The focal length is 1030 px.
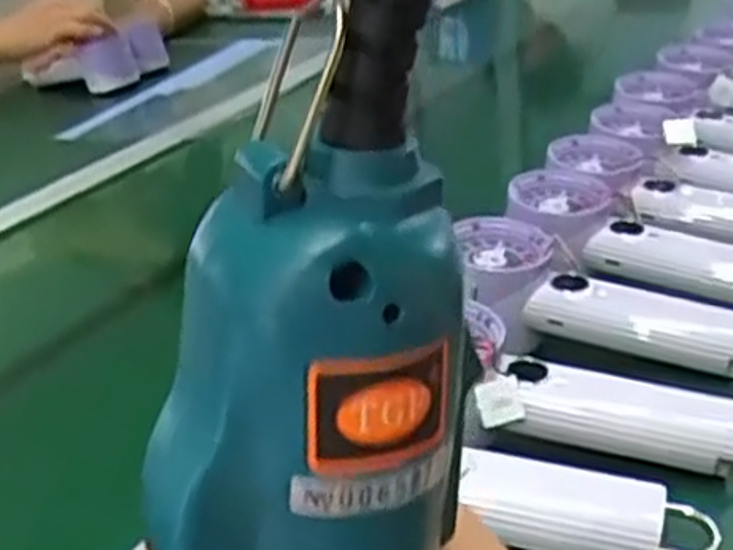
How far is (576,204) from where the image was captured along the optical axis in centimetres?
65.3

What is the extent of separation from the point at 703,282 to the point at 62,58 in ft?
3.151

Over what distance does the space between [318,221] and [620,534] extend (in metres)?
0.323

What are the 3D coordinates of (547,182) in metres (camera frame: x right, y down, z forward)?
(0.119, -0.061, 0.669)

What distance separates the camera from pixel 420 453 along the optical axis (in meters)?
0.134

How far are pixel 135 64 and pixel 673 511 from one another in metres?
1.019

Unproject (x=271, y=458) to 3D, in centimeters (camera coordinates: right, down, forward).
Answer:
(-1.2, 2.3, 13.0)

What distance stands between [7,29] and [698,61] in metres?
0.782

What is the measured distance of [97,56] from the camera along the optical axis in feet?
4.149

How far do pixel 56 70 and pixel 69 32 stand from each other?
139mm

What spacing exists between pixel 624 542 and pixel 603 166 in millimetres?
372

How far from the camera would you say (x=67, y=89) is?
1.351 meters

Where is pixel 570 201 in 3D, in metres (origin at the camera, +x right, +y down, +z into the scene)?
(0.130, -0.047, 0.654)

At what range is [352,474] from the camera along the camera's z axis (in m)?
0.131

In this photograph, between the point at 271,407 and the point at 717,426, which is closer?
the point at 271,407

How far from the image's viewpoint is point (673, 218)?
0.650 m

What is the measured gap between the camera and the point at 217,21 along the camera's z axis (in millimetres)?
1657

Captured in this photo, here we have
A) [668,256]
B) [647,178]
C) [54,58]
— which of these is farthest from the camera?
[54,58]

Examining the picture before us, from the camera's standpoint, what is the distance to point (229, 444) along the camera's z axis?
0.423ft

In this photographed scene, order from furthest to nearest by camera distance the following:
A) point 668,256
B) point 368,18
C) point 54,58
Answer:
point 54,58 → point 668,256 → point 368,18

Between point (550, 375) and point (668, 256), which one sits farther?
point (668, 256)

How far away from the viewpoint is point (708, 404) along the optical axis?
1.570 ft

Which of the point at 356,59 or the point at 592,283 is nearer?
the point at 356,59
